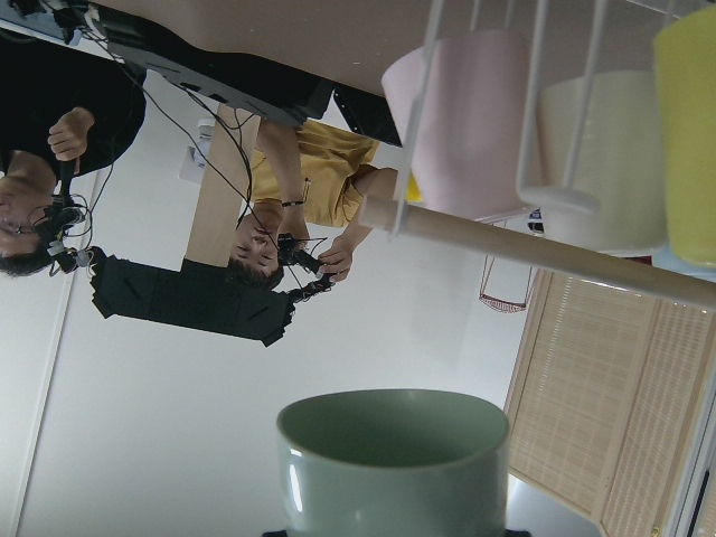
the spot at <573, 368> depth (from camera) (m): 1.82
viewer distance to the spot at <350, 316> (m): 2.57
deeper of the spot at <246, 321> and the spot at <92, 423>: spot at <92, 423>
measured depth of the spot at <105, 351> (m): 2.35
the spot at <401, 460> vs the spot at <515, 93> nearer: spot at <401, 460>
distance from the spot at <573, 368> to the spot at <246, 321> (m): 1.21
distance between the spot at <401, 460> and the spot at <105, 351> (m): 2.49
